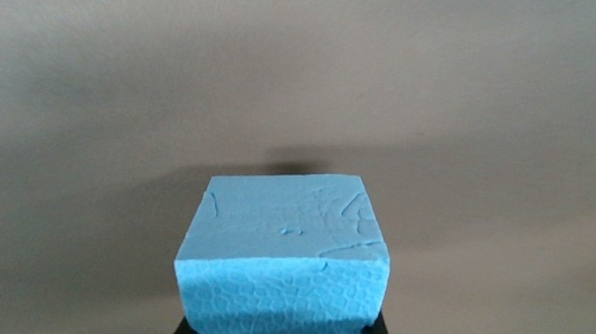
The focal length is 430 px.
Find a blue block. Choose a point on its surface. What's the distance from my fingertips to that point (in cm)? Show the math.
Where the fingertips would meet: at (286, 313), depth ≈ 16.4 cm
Blue block: at (283, 257), depth ≈ 12.2 cm
Ahead = object depth − fingertip depth = 12.2 − 16.4 = -4.2 cm
Right of the fingertips ≈ 0.2 cm
Down from the fingertips ≈ -3.1 cm
Distance = √(ahead² + right² + down²) = √((-4.2)² + 0.2² + (-3.1)²) = 5.2 cm
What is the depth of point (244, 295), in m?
0.126
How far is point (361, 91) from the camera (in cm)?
19.3
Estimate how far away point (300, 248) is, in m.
0.126
